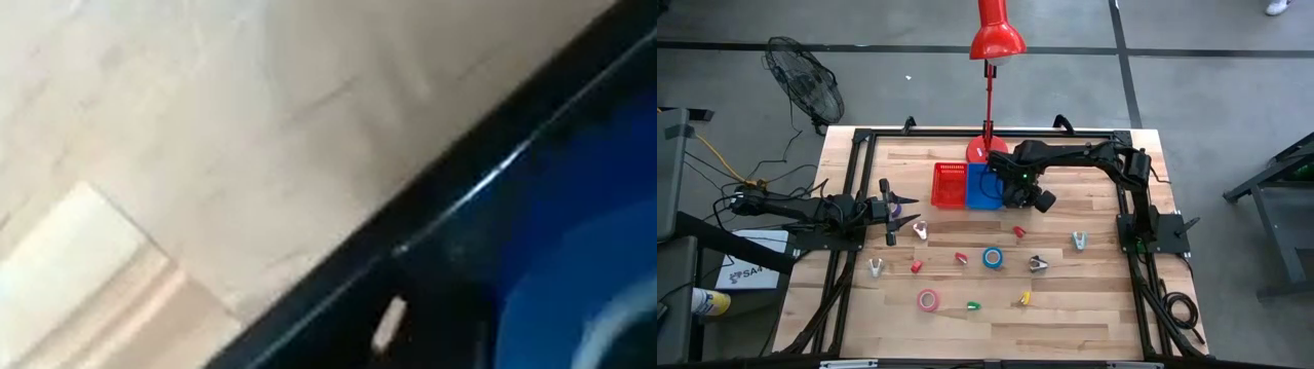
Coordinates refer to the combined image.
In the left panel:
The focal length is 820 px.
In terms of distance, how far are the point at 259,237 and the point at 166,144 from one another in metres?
0.024

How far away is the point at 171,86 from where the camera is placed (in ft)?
0.505

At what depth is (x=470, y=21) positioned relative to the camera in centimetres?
13.7

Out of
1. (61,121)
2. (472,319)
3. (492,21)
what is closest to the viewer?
(472,319)

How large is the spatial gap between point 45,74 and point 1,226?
35 mm

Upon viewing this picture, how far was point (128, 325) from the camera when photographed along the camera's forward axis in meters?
0.175

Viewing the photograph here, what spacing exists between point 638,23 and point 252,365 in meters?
0.060

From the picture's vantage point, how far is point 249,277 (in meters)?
0.165

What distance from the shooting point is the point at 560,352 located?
8.4 centimetres

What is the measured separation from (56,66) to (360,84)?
0.056m

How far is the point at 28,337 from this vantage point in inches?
7.15

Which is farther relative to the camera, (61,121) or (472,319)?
(61,121)

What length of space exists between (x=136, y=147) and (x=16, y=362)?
0.194ft

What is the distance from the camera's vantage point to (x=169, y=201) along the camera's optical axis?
163 mm

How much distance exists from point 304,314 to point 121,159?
7.3cm

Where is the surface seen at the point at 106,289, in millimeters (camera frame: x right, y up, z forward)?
(-43, -21, 173)

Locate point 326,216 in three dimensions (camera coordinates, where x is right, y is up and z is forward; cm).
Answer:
(0.0, -0.6, 15.6)

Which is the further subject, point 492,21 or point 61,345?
point 61,345

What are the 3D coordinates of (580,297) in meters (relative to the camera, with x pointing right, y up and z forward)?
(0.026, -0.012, 0.082)

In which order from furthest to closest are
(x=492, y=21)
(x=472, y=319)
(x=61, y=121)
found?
(x=61, y=121) → (x=492, y=21) → (x=472, y=319)

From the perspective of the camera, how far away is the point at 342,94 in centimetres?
14.7

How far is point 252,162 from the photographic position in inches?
6.13
